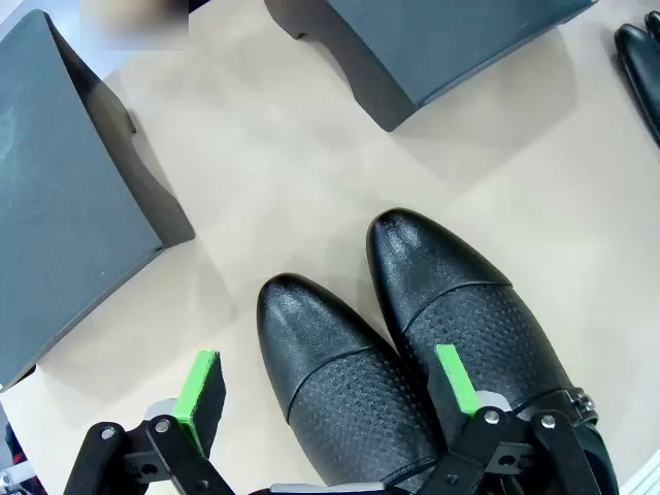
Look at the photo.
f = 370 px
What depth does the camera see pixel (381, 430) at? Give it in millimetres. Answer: 175 mm
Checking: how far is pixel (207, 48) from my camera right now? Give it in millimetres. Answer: 295 mm
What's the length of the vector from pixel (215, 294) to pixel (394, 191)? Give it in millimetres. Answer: 149 mm
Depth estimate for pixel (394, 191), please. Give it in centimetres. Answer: 26.0 cm
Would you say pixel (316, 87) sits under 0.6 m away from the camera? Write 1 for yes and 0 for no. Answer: 1
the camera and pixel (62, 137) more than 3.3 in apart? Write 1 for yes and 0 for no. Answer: 1
